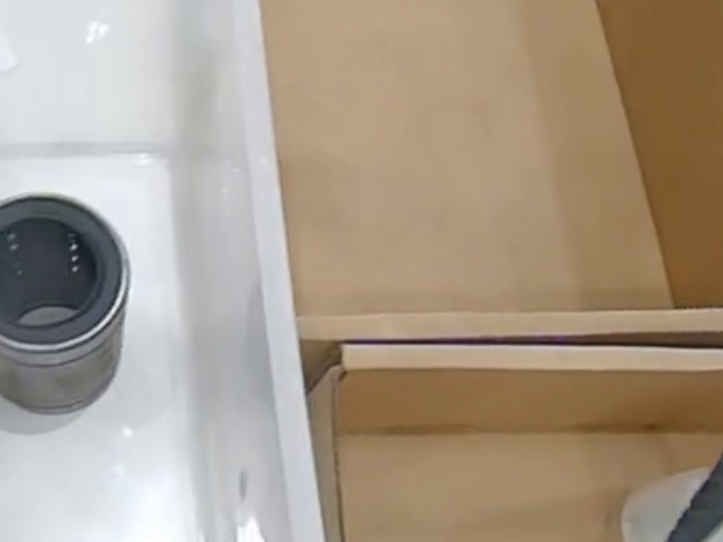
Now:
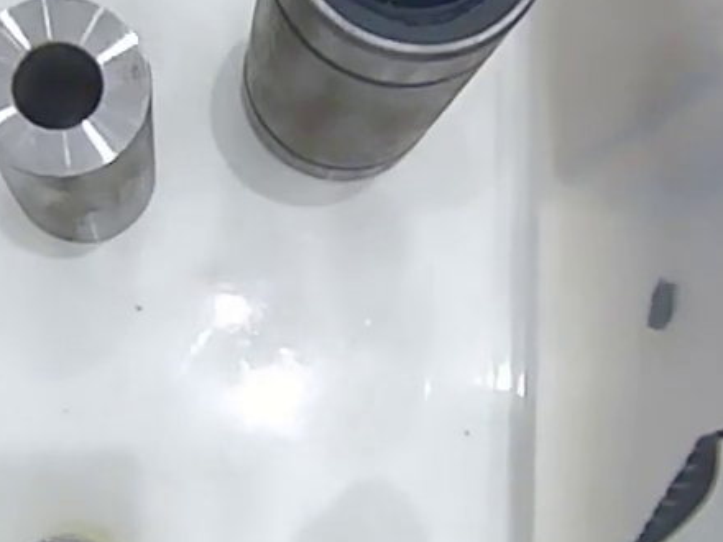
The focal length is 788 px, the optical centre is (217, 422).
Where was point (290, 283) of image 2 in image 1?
[27, 490]
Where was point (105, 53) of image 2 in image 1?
out of view
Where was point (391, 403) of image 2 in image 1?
out of view
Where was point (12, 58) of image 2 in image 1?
out of view
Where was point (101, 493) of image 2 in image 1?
out of view
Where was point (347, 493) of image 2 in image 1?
out of view
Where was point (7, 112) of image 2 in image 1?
out of view
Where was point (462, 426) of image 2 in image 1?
out of view
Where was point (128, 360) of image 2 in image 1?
out of view
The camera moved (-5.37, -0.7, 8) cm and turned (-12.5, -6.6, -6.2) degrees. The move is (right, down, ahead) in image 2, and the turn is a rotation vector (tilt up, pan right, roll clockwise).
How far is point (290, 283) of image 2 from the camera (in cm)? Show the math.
Same point in image 1: (27, 490)
Lens distortion: small
With the camera's turn undone = (27, 490) rotated by (12.5, 6.6, 6.2) degrees = (123, 302)
Shift in x = 123 - 290 = -167 px
Pixels from centre = 123 - 217 = -94 px
Depth = (focal length × move right - pixels from centre × move ahead) / shift = (788 × (-5.37) - (-94) × 8) / (-167) = (-4231.56 - (-752)) / (-167) = -3479.56 / (-167) = 20.8 cm
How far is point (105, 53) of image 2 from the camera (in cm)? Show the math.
Same point in image 1: out of view, so can't triangulate
Estimated depth ≈ 15.6 cm
